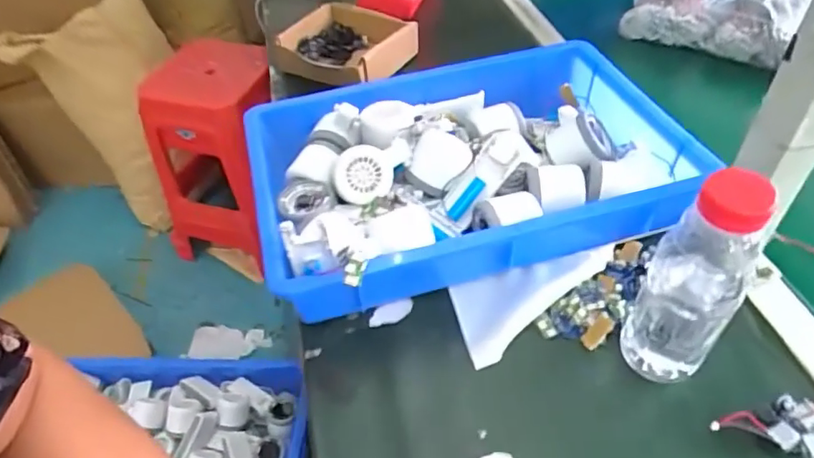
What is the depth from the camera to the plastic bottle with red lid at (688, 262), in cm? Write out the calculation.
Edge pixels: (752, 170), (647, 379)
Physical size across the line of sight: about 17.2 cm
Apparent size = sqrt((752 - 647)^2 + (379 - 170)^2) = 234 px
Focal length: about 550 px
Distance = focal length * physical size / apparent size = 550 * 17.2 / 234 = 40.4 cm
